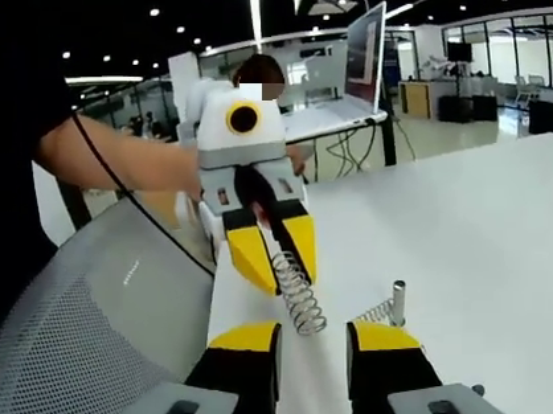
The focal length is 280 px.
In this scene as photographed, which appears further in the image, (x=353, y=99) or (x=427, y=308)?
(x=353, y=99)

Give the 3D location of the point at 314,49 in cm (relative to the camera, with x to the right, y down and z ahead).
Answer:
(66.4, -302.6, 475.7)

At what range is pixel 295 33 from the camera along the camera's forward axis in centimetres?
474.0

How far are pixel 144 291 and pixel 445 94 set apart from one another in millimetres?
5185

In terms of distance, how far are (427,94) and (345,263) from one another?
492.9 cm

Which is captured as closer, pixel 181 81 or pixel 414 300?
pixel 414 300

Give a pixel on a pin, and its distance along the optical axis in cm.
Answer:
(398, 300), 23.6 cm

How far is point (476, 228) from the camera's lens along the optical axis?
35.1 centimetres

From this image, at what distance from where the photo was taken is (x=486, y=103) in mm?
3627

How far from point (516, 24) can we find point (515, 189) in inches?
231.79

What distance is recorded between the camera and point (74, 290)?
0.212 metres

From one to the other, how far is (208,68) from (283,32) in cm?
166.6

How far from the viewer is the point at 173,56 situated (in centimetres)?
448.5

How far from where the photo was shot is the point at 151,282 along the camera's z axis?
0.306 metres

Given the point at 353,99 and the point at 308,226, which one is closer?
the point at 308,226

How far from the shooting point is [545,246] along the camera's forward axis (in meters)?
0.255

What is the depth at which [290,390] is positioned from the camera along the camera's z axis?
217mm

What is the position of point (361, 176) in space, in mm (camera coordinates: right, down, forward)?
(205, -74, 651)
